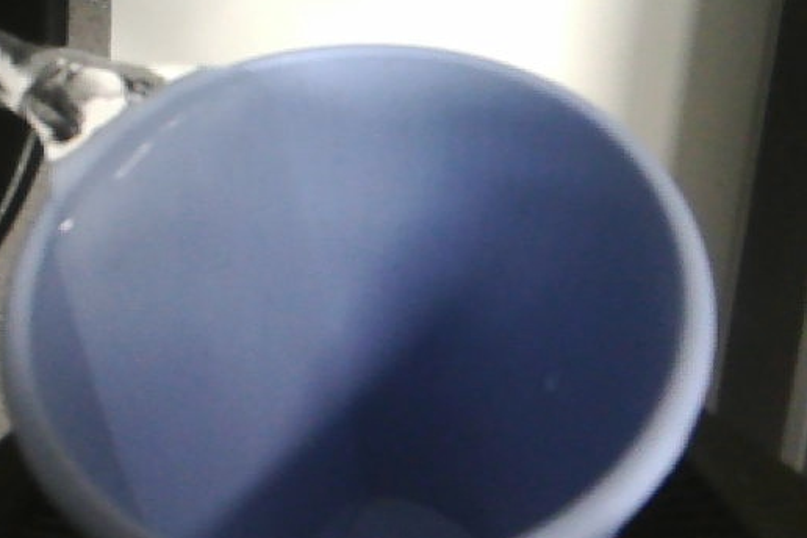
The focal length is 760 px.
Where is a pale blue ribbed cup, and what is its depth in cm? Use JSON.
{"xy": [360, 312], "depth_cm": 15.3}
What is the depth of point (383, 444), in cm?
16.0
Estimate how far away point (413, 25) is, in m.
0.334
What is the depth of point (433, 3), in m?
0.330
